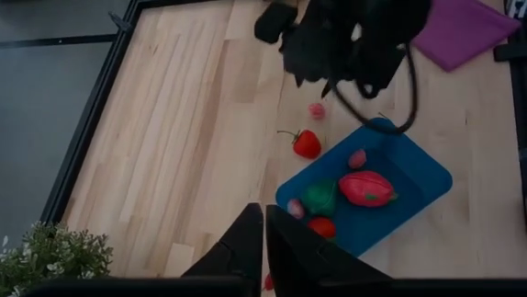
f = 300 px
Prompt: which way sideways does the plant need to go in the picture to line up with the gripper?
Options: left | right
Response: right

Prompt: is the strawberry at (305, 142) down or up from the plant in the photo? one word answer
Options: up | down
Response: up

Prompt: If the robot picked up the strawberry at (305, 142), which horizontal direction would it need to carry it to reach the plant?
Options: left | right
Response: left

